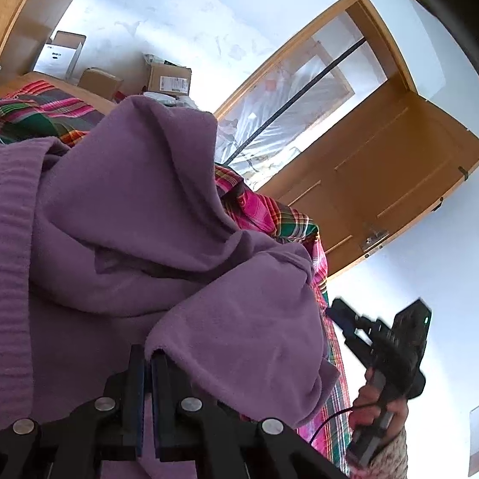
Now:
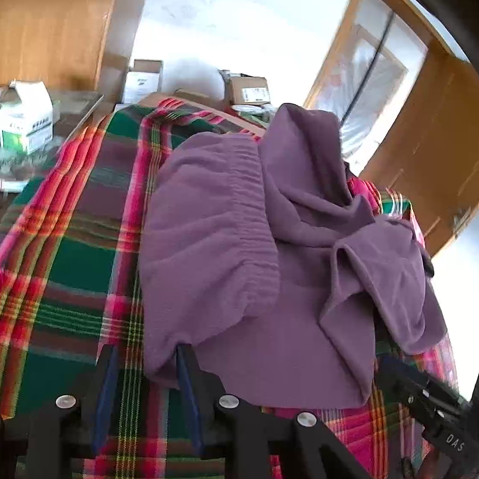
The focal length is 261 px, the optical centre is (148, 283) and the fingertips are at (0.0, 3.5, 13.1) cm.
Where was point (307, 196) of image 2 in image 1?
[134, 236]
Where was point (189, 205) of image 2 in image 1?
out of view
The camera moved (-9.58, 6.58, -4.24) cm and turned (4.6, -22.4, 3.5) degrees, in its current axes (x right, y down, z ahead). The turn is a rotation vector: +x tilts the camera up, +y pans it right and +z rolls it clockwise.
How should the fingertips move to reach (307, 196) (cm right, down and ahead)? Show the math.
In image 1: (134, 236)
Lens distortion: too large to triangulate
Depth by eye ≈ 20.8 cm
Right of the camera ≈ 15.3 cm
Down from the camera ≈ -8.4 cm
Offset = (right, down, depth) - fingertips = (15.3, -8.4, 20.8) - (0.0, 3.5, 13.1) = (15.3, -11.9, 7.7) cm
Is that point where the fingertips would close? no
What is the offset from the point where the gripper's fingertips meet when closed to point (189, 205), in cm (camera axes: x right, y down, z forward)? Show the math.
In image 1: out of view, so can't triangulate
Depth by eye ≈ 16.2 cm
Right of the camera ≈ 2.7 cm
Down from the camera ≈ -5.0 cm
Offset = (right, down, depth) - fingertips = (2.7, -5.0, 16.2) - (0.0, 3.5, 13.1) = (2.7, -8.5, 3.1) cm
Is that point where the fingertips would close? no
